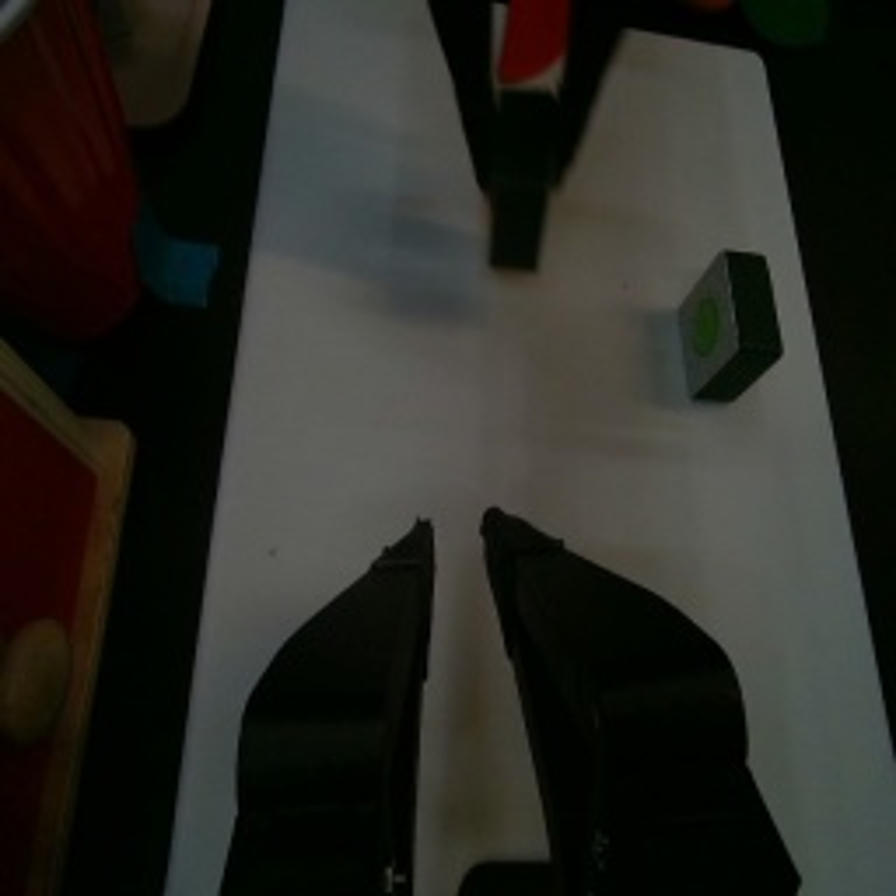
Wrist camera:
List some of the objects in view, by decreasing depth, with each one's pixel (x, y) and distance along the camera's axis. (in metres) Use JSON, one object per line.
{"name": "green round object", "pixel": [705, 327], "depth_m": 0.226}
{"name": "blue tape", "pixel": [180, 271], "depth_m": 0.222}
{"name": "green box", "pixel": [729, 320], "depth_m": 0.210}
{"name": "red container", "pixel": [68, 187], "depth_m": 0.160}

